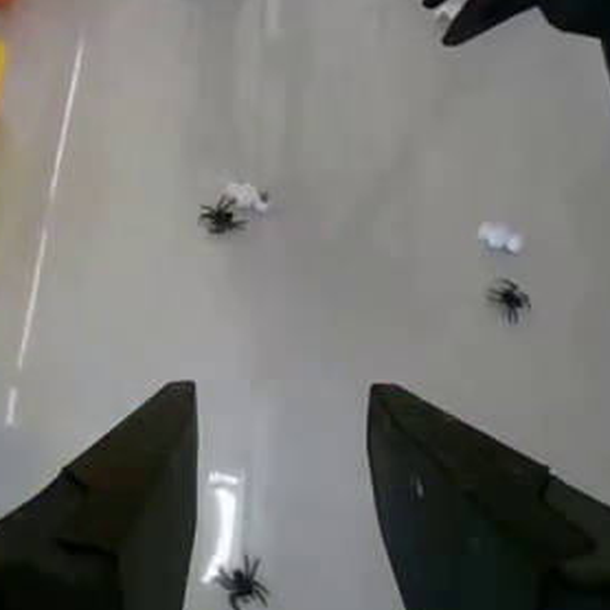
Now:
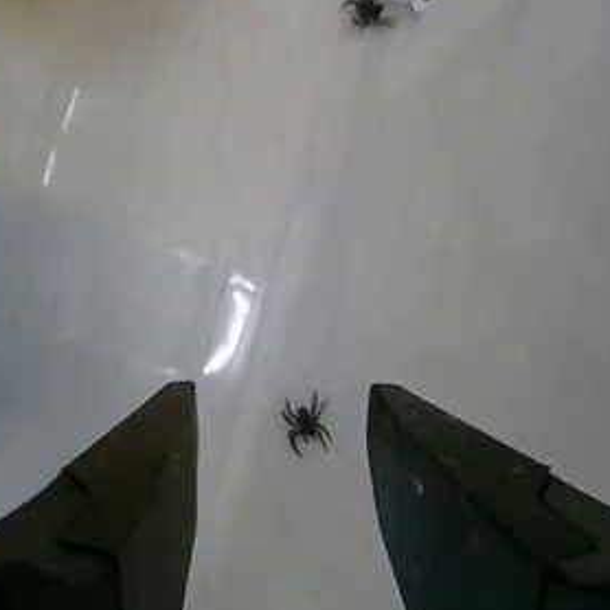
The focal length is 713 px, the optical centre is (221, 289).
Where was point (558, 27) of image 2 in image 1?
[380, 197]
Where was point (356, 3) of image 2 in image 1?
[210, 215]
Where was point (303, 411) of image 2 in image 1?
[238, 573]
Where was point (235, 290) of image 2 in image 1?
hidden
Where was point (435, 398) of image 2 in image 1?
[356, 533]
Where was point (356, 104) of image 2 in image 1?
[227, 294]
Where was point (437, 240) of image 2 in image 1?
[323, 391]
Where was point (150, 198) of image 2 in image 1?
[64, 411]
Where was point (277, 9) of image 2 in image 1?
[145, 235]
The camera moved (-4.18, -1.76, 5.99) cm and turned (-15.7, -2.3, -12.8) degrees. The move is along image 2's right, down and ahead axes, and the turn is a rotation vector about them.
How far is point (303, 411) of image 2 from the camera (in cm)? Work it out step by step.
Match in image 1: (238, 573)
Lens distortion: small
With the camera's turn undone = (238, 573) rotated by (15.7, 2.3, 12.8) degrees = (226, 366)
Parallax in x = 226 - 303 = -77 px
Pixels from centre = 226 - 221 = 5 px
Depth = (focal length * move right - pixels from centre * move ahead) / parallax = (713 * (-4.18) - 5 * 5.99) / (-77) = (-2980.34 - 29.95) / (-77) = -3010.29 / (-77) = 39.1 cm
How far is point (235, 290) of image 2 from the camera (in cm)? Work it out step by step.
Match in image 1: hidden, so can't triangulate
Estimated depth ≈ 38.8 cm
